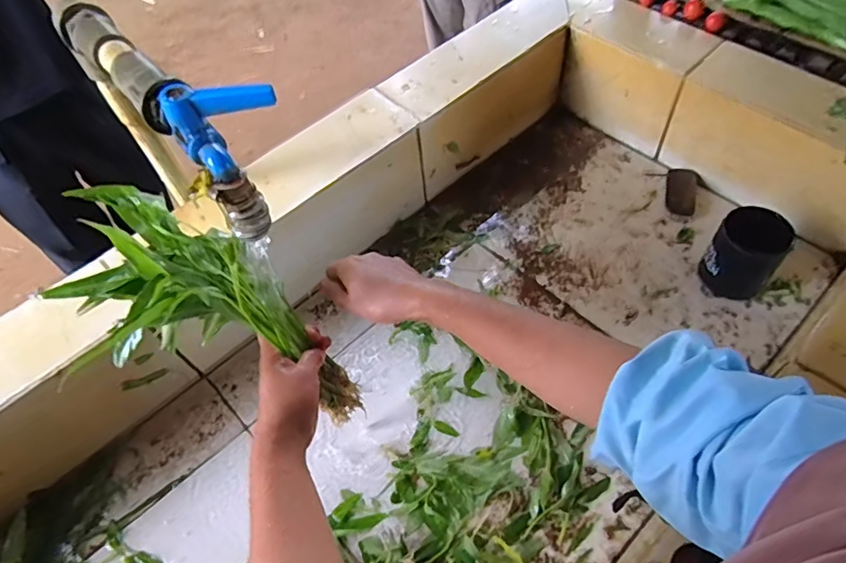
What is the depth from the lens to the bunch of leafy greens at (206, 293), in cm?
43.4
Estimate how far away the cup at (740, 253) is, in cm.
66.7
